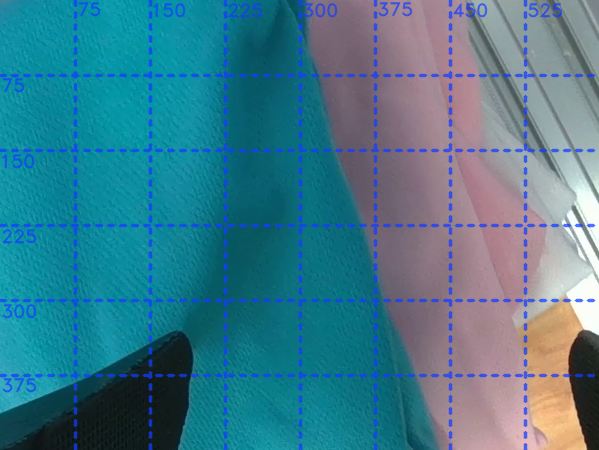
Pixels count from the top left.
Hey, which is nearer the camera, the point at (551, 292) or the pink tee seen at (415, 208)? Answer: Pretty sure it's the pink tee seen at (415, 208).
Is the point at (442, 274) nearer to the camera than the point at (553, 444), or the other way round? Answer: The point at (442, 274), by the look of it.
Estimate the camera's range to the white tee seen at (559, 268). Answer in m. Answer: The camera is 0.233 meters from the white tee seen at (559, 268).
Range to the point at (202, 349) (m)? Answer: Depth: 0.170 meters.
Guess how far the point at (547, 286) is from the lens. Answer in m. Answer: It's about 0.232 meters away.
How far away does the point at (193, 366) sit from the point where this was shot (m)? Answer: 0.167 meters.
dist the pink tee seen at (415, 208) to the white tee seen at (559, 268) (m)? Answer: Approximately 0.086 meters.
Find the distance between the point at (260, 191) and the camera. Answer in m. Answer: Looks like 0.169 meters.
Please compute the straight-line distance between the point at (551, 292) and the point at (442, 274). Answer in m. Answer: The distance is about 0.076 meters.
